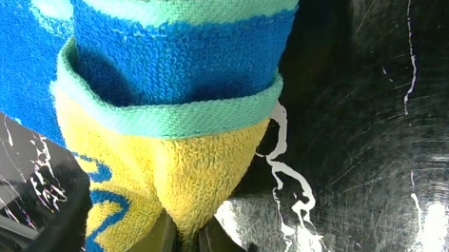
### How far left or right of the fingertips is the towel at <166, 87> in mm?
Left: 4mm

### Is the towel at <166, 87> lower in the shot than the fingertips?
No

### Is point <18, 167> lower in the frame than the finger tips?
No

